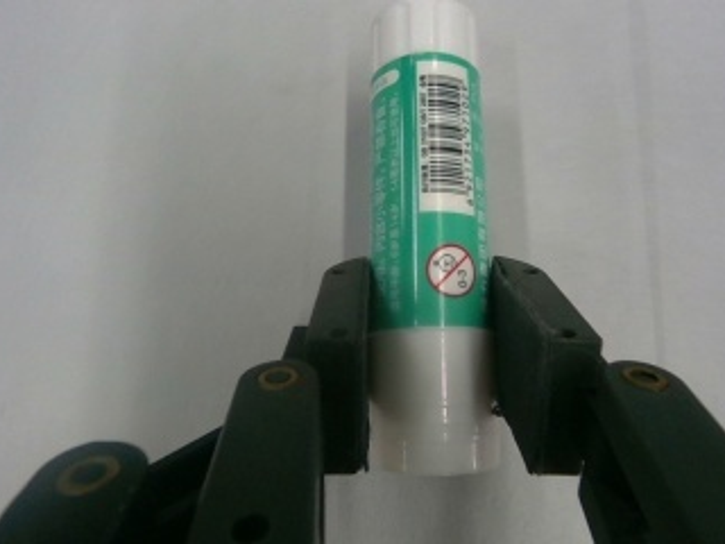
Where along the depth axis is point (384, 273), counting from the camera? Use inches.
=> It's 3.5 inches away.
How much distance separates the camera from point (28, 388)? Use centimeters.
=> Looks like 12.9 centimeters.
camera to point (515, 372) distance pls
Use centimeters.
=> Looks like 7.9 centimeters.
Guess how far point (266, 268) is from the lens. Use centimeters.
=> Depth: 13.2 centimeters.
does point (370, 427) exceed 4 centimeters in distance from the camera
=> Yep
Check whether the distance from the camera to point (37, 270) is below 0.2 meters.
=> Yep
